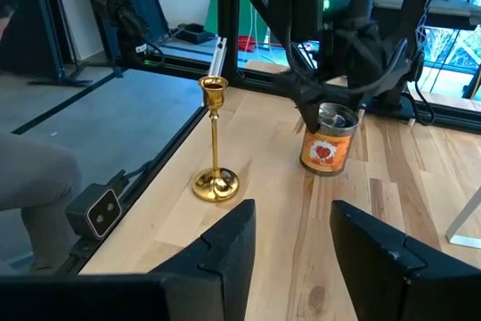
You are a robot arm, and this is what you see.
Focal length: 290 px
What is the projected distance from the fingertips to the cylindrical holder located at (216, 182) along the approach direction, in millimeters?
About 274 millimeters, forward only.
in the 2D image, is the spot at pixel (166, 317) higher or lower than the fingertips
In the 2D image, the spot at pixel (166, 317) appears lower than the fingertips.
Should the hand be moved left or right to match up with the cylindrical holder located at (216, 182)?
That's left.
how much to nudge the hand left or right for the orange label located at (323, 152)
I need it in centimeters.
Estimate: 6.8 centimeters right.
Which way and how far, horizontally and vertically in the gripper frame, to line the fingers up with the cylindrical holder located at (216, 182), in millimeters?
Move the gripper 87 millimeters left and 116 millimeters down.
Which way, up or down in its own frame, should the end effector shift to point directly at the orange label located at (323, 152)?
For pointing at the orange label located at (323, 152), the required vertical shift in gripper coordinates is down.
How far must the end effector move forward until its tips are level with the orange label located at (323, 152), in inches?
12.4 inches more.
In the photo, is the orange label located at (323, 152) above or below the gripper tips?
The orange label located at (323, 152) appears above the gripper tips in the photo.
